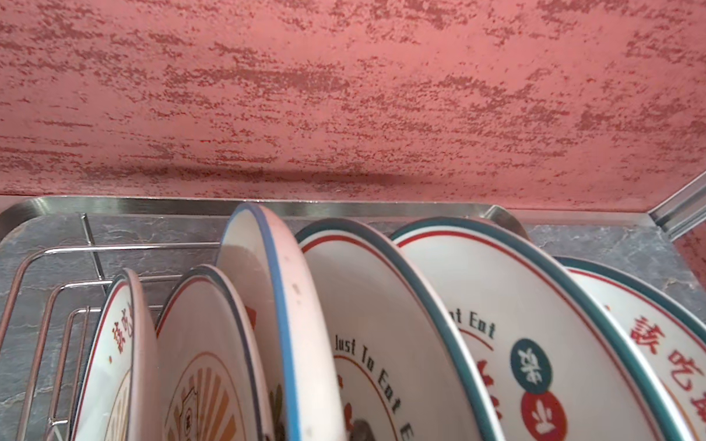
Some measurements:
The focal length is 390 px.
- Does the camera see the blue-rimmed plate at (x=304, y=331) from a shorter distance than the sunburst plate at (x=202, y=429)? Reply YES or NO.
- YES
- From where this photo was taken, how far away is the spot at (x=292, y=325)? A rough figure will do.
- From the viewpoint of this photo, the spot at (x=292, y=325) is 82 mm away.
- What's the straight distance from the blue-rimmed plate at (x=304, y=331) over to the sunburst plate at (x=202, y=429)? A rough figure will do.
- Taking depth into account, the blue-rimmed plate at (x=304, y=331) and the sunburst plate at (x=202, y=429) are 96 mm apart.
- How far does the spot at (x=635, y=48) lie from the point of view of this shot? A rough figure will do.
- Measured from the camera, the spot at (x=635, y=48) is 327 mm away.
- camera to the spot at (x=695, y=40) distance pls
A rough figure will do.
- Measured from the camera, the spot at (x=695, y=40) is 336 mm away.
